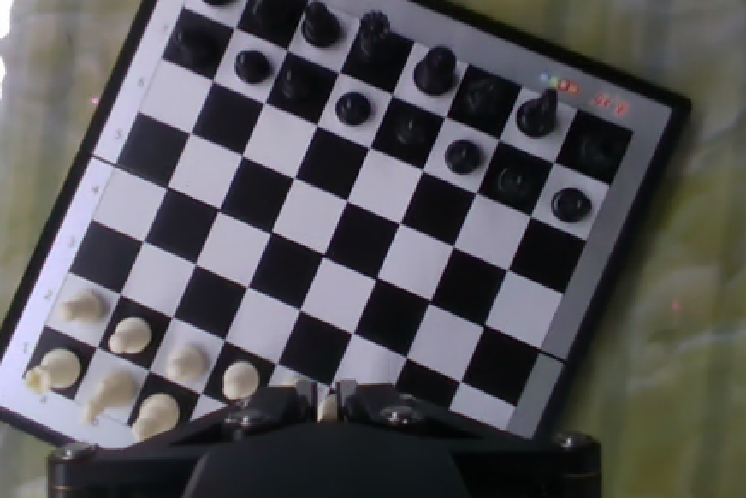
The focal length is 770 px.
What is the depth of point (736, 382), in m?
0.303
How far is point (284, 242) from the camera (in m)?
0.297
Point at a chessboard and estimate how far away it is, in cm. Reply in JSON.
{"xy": [367, 171], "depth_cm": 29.6}
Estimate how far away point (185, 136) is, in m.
0.300
